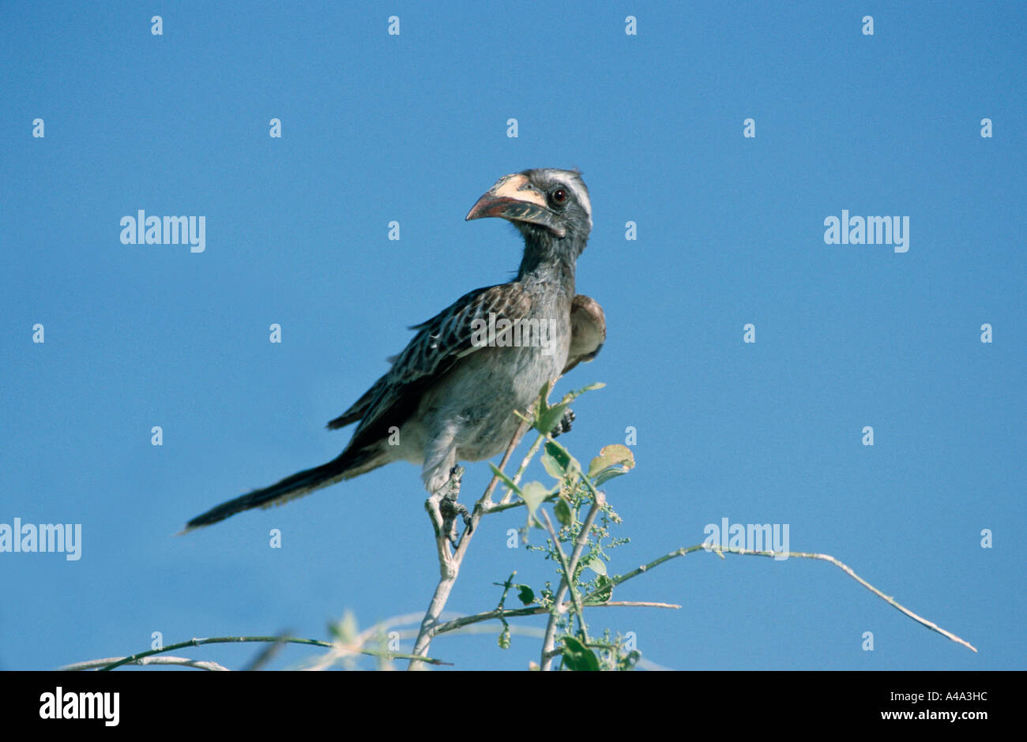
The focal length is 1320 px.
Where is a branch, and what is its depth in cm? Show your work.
Position in the image: (791, 556)
Endpoints: (588, 595), (976, 648)
Size in the image = √((976 − 588)² + (648 − 595)²) = 392 px
Physical size ≈ 25.5 cm
Distance from the camera = focal length × physical size ÷ size in the image = 1320 × 25.5 ÷ 392 = 85.9 cm
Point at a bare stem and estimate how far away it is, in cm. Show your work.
Position in the image: (456, 561)
Endpoints: (407, 668), (522, 420)
Size in the image = √((522 − 407)² + (668 − 420)²) = 273 px
Physical size ≈ 22.3 cm
Distance from the camera = focal length × physical size ÷ size in the image = 1320 × 22.3 ÷ 273 = 107.8 cm
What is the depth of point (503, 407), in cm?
151.4
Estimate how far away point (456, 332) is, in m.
1.540
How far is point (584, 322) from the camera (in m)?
1.609
